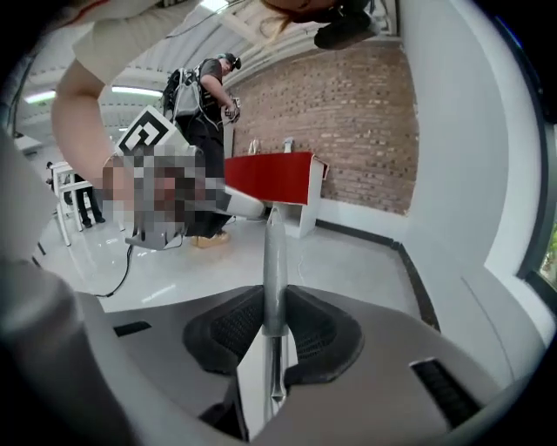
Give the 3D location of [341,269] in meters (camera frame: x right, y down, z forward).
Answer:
(0.439, 0.337, 0.794)

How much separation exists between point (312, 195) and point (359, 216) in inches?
24.22

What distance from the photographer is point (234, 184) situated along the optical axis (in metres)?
1.471

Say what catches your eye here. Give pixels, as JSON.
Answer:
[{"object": "handle", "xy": [274, 253]}]

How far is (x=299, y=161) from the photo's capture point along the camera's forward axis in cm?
99.4

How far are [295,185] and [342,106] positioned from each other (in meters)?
1.183

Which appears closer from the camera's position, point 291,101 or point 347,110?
point 347,110

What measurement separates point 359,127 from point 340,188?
72.2 cm

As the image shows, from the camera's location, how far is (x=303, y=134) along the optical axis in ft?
4.902

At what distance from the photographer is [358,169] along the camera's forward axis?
1.237 metres

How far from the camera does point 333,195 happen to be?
146.6 centimetres

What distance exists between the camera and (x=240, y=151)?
217.6 centimetres

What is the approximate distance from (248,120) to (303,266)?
2400 mm

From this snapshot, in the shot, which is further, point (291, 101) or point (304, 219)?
point (291, 101)

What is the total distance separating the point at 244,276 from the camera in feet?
2.227

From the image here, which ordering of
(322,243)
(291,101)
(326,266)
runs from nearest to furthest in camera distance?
(326,266)
(322,243)
(291,101)

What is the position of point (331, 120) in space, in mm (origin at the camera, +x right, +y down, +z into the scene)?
(644, -1161, 1254)

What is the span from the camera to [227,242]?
1.019 m
